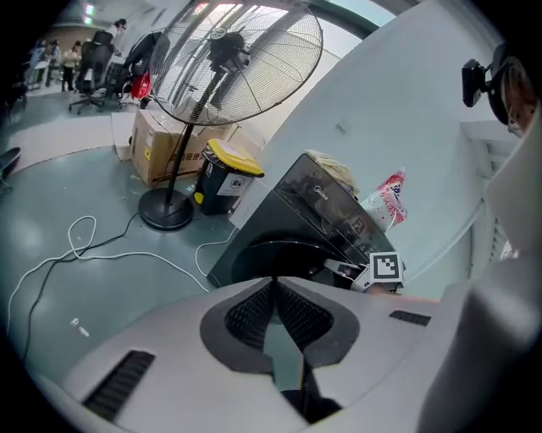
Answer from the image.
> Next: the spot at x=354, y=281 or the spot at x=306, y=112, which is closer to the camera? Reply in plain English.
Looking at the spot at x=354, y=281 and the spot at x=306, y=112, the camera sits closer to the spot at x=354, y=281.
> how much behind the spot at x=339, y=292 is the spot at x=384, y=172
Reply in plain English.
The distance from the camera to the spot at x=384, y=172 minus the distance to the spot at x=339, y=292 comes out to 75.4 centimetres.
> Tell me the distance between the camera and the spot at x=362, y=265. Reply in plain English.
The camera sees the spot at x=362, y=265 at a depth of 23.9 centimetres.
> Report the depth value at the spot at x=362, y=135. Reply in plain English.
The spot at x=362, y=135 lies at roughly 77.3 centimetres from the camera.
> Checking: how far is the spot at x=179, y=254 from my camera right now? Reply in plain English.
The spot at x=179, y=254 is at a depth of 68.3 centimetres.
